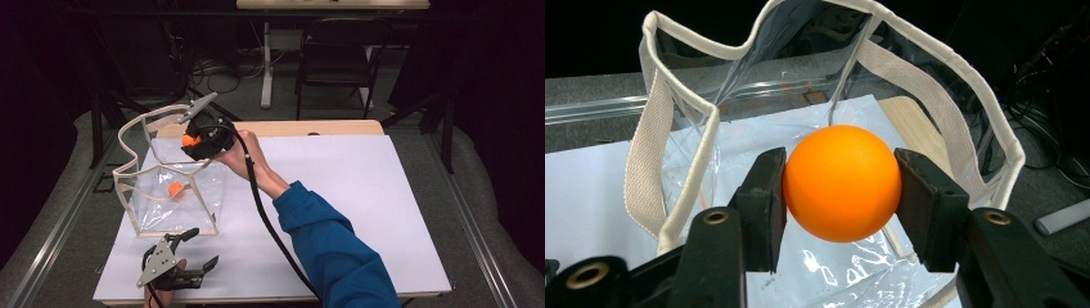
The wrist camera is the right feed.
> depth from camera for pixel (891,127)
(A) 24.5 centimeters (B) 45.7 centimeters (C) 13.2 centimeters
B
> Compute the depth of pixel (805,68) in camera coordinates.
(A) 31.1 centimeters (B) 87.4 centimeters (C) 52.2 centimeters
A
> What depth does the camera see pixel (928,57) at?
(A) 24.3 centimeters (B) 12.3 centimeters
A
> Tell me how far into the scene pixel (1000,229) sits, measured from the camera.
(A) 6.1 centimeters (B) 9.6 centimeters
A
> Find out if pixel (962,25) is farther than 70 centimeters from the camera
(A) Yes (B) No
A
